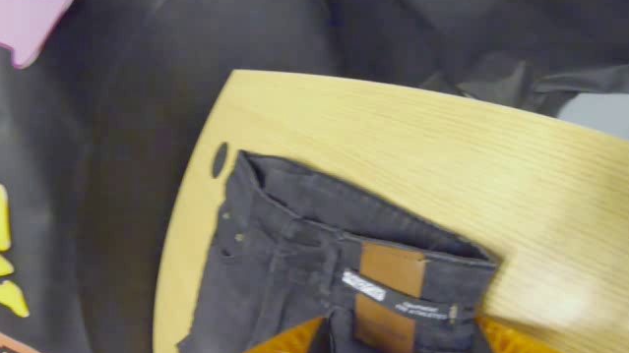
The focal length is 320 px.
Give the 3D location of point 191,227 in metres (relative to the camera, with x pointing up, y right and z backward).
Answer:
(-0.088, -0.202, -0.479)

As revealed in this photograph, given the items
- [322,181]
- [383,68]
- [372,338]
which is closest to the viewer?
[372,338]

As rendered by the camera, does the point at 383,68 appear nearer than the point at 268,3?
No

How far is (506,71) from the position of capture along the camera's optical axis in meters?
0.73

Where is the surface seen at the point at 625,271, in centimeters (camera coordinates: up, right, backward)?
(-4.2, 11.8, -7.3)

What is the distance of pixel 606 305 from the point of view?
0.07 m

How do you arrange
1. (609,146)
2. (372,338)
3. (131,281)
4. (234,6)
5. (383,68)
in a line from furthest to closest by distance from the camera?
(383,68), (131,281), (234,6), (372,338), (609,146)

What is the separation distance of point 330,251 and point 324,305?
0.04 metres

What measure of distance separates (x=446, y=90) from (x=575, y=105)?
1.316 ft

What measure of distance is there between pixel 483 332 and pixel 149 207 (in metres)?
0.60

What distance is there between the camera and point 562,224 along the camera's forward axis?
100 millimetres

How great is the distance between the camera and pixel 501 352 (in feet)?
0.27

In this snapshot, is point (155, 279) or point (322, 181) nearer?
point (322, 181)

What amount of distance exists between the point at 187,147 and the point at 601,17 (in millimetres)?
946

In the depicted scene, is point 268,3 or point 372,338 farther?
point 268,3

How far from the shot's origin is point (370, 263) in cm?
16.3

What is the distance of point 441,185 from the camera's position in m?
0.15

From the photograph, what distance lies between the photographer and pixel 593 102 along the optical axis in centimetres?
61.5

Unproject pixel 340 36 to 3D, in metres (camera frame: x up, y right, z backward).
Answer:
(0.326, 0.037, -0.596)

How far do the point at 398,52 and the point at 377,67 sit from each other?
0.265 feet

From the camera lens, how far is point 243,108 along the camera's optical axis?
1.411 ft

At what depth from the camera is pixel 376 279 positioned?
0.16m

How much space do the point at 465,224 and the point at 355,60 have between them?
60.2 cm
